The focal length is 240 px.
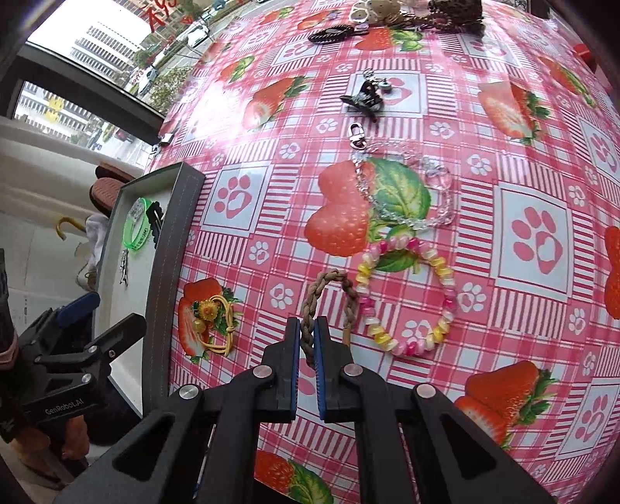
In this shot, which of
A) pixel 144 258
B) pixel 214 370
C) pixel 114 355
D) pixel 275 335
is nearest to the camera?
pixel 114 355

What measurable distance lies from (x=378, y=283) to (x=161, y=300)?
205mm

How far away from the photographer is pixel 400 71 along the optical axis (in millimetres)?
163

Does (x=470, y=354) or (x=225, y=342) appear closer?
(x=470, y=354)

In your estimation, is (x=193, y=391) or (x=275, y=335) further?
(x=275, y=335)

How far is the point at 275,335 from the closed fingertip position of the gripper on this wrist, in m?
0.052

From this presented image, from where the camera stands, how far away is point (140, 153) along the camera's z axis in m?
2.662

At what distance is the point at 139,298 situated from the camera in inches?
10.18

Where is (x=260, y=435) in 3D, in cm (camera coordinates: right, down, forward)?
(-3.7, 14.5, 16.3)

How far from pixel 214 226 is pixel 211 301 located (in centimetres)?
7.4

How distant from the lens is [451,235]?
0.430ft

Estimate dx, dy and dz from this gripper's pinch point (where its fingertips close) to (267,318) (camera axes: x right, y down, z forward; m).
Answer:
(-0.029, 0.005, 0.048)

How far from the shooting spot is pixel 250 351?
0.181 m

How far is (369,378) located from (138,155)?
3.952 metres

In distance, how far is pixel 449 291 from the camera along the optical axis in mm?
120

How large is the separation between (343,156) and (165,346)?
253 millimetres

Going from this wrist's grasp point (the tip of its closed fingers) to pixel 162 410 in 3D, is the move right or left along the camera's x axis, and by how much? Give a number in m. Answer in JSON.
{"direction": "left", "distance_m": 0.043}

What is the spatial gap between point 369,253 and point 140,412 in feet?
0.971

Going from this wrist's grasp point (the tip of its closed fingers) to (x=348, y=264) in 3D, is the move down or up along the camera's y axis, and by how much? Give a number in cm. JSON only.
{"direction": "up", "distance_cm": 3.7}

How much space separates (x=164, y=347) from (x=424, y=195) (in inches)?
10.94

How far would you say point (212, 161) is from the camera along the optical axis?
248 millimetres

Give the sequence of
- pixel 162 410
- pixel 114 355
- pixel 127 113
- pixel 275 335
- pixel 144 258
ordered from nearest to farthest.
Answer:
pixel 162 410, pixel 114 355, pixel 275 335, pixel 144 258, pixel 127 113

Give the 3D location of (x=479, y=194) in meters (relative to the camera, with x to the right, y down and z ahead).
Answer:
(0.120, -0.048, 0.125)

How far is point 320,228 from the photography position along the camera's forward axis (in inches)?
6.74

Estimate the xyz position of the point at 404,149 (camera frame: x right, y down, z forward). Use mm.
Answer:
(76, -87, 153)

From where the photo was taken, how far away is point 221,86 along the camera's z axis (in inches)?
11.52

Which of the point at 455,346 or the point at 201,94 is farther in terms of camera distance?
the point at 201,94
